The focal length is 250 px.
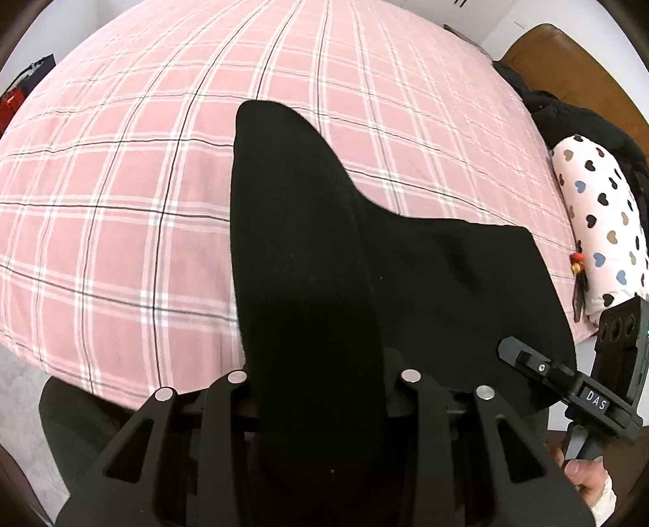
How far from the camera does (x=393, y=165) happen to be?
28.7 cm

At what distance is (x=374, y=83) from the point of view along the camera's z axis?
34.2 centimetres

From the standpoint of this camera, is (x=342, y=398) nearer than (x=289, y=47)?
Yes

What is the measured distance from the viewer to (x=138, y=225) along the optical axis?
0.587ft

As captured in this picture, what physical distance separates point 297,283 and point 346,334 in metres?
0.03

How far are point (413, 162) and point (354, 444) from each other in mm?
325

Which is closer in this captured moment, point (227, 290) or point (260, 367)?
point (260, 367)

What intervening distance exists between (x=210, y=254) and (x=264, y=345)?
5.60 inches

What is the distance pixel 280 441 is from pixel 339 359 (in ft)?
0.11

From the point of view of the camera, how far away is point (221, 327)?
0.600 ft

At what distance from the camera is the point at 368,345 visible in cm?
8.1

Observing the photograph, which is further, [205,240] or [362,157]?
[362,157]

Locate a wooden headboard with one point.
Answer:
[572,58]

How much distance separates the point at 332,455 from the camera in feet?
0.19

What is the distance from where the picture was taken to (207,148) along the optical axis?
221 mm

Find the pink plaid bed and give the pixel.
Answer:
(119, 181)

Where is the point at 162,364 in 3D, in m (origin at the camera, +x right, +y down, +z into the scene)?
(-0.130, 0.081, 0.159)

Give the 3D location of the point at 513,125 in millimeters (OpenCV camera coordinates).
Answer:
(596, -436, 536)

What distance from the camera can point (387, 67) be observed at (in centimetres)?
38.1
